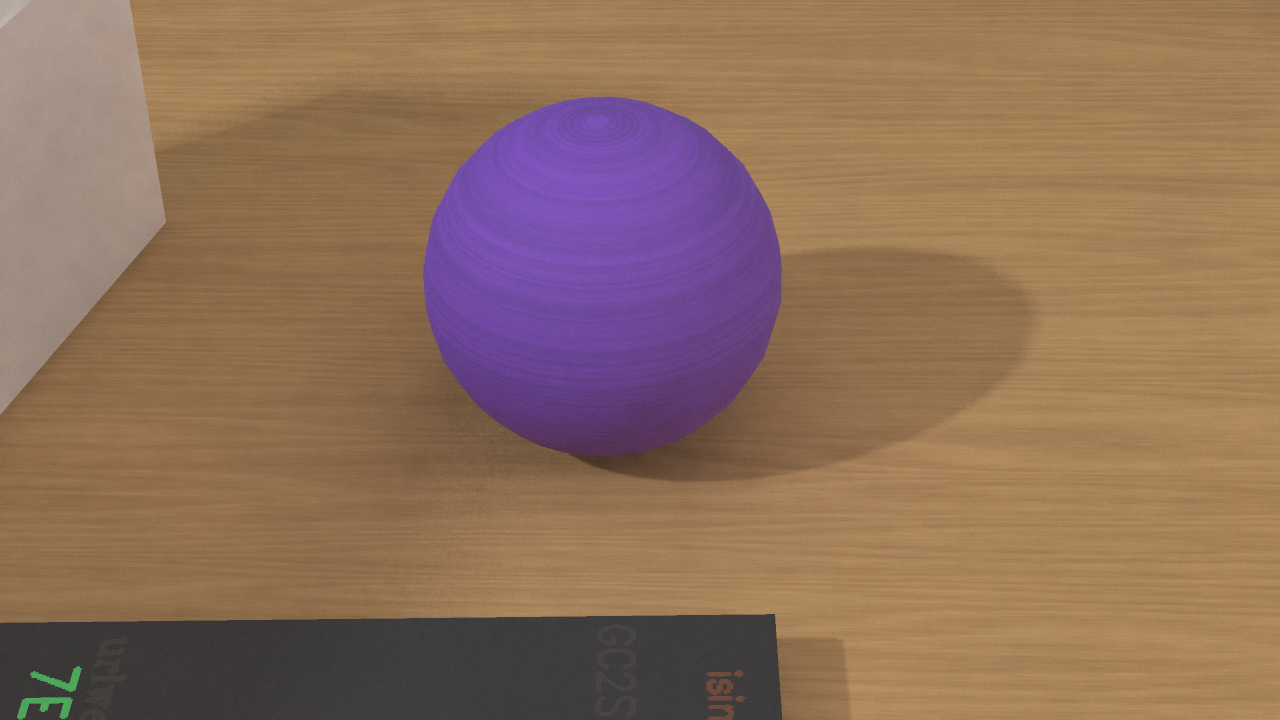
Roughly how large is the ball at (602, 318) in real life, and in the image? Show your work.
Actual span ≈ 6.5 cm
Edge pixels: (602, 97), (602, 455)
Span in the image = 455 - 97 = 358 px
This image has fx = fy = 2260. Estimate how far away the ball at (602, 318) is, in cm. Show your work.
Distance = focal length * actual span / span in the image = 2260 * 6.5 / 358 = 41.0 cm
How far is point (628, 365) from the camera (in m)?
0.393
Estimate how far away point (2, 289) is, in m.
0.438
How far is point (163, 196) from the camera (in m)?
0.512
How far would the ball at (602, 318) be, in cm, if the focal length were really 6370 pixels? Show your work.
Distance = focal length * actual span / span in the image = 6370 * 6.5 / 358 = 115.7 cm
